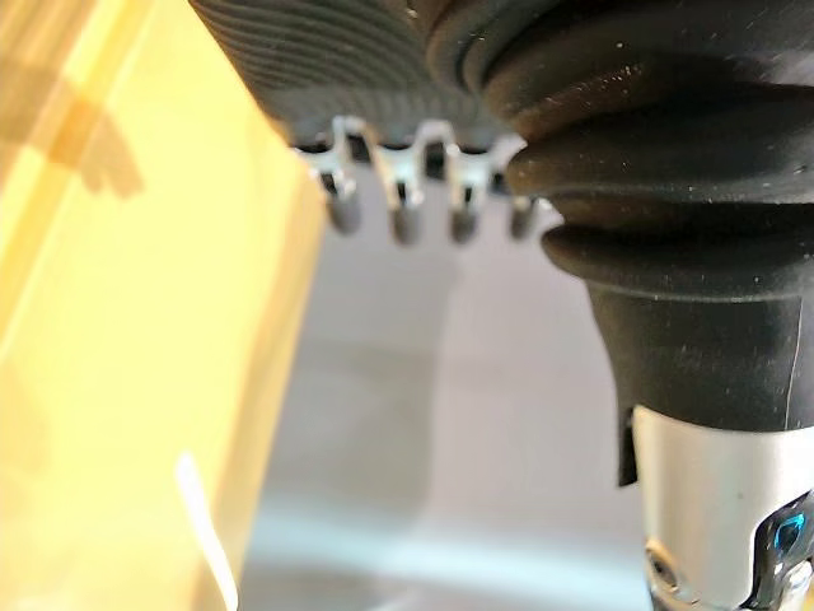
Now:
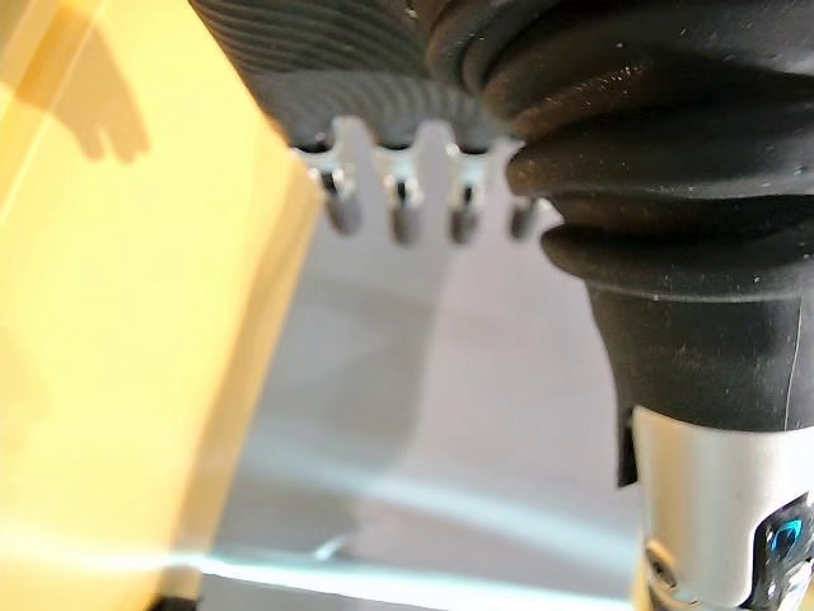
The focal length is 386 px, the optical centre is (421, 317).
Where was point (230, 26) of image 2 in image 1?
on the gripper
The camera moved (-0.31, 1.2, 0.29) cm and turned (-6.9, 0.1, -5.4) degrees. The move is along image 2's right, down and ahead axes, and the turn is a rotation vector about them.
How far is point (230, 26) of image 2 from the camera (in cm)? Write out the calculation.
In image 1: it moves with the camera, so can't triangulate
Depth by eye ≈ 10.1 cm
